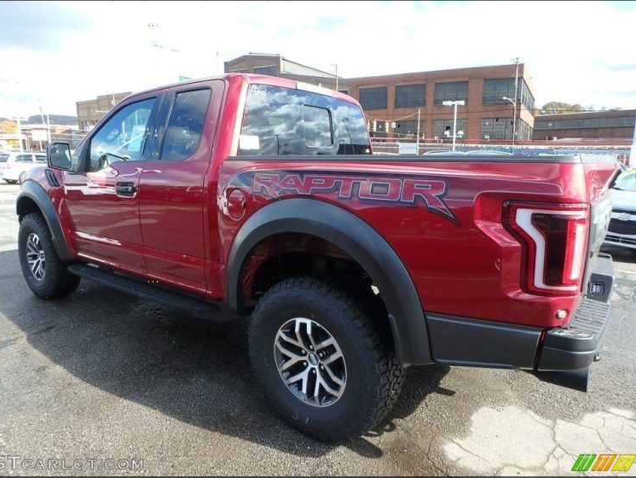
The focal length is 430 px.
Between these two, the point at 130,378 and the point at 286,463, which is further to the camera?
the point at 130,378

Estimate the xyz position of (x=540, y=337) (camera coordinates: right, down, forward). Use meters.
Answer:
(0.91, 0.40, 1.73)

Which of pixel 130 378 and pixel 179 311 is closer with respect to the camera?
pixel 130 378

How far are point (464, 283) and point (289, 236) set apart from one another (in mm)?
991

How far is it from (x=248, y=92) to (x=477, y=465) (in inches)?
102

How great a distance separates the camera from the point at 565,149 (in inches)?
1019

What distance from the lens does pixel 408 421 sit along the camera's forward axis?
8.48ft

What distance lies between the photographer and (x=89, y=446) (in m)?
2.31

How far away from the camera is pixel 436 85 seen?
2459 inches

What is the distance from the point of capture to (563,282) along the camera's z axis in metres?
1.69

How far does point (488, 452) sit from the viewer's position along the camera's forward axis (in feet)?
7.61

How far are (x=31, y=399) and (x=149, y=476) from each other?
121cm

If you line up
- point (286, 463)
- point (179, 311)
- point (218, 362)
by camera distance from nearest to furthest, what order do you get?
point (286, 463)
point (218, 362)
point (179, 311)

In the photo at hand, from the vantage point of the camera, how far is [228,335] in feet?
12.4

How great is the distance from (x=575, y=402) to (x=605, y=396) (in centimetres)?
25

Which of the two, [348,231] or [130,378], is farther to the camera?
[130,378]

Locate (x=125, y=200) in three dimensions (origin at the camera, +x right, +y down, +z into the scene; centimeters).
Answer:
(-144, -29, 318)

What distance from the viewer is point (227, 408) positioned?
266 cm

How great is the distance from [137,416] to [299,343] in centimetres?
112

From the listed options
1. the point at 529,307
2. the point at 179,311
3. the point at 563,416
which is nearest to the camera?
the point at 529,307

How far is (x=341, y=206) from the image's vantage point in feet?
6.76

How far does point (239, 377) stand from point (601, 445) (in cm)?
225

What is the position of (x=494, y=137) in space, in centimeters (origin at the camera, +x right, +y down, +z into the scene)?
(2464, -1414, 5945)
